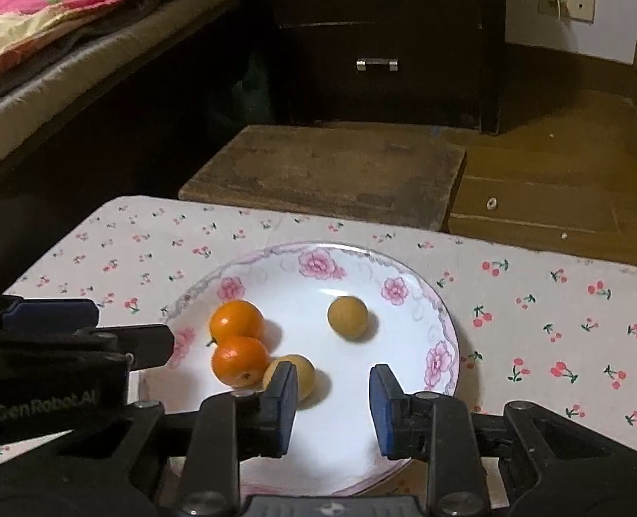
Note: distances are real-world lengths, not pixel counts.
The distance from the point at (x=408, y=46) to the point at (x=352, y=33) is 123 millimeters.
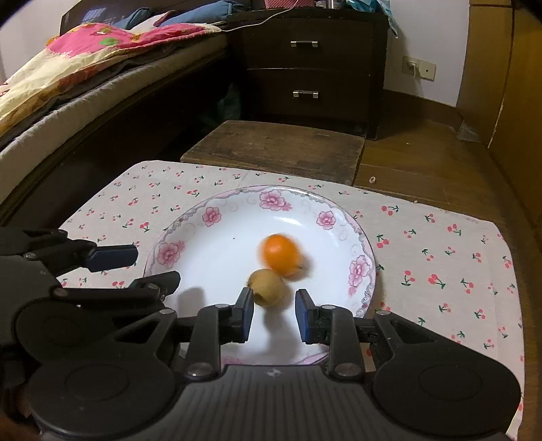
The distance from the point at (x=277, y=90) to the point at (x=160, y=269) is 859 millimeters.
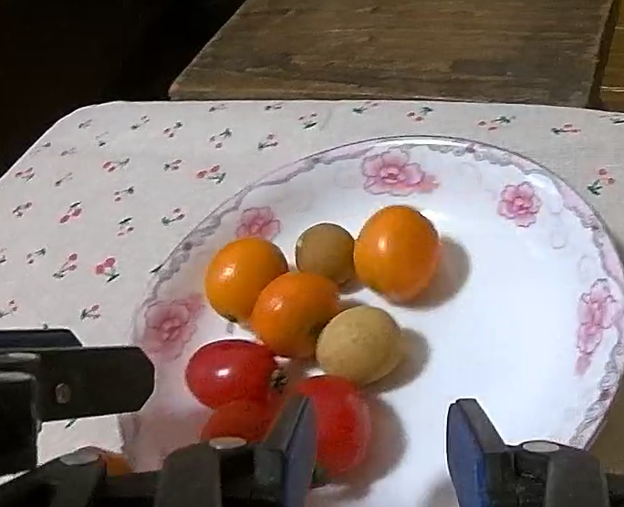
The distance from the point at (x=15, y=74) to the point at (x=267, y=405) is 448 millimeters.
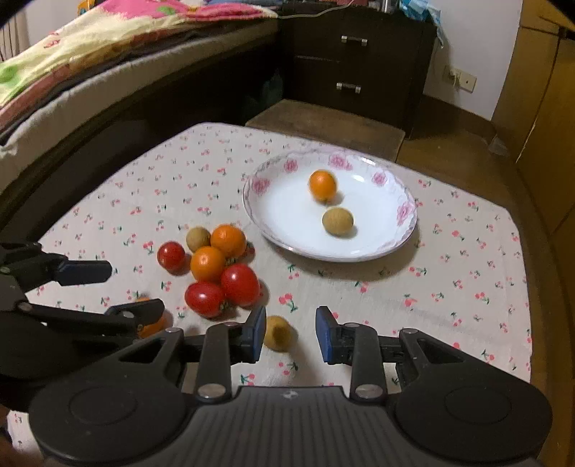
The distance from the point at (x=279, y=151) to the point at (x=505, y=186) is 998 millimeters.
